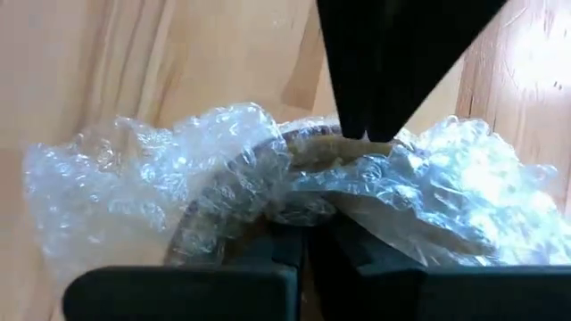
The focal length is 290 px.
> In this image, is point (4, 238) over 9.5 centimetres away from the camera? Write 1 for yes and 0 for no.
1
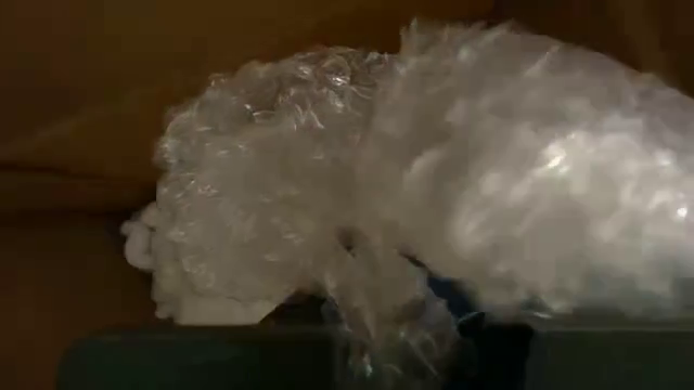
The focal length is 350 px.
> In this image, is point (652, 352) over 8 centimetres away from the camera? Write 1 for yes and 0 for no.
0
